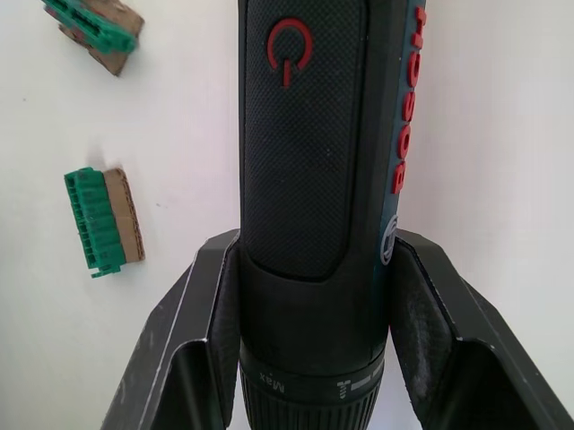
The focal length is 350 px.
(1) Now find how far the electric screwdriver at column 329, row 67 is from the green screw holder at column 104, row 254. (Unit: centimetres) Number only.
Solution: 14.1
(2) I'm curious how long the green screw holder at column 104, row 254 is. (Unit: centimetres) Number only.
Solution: 4.8
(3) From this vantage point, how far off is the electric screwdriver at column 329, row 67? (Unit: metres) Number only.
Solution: 0.062
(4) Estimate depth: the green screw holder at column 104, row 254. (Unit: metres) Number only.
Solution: 0.159
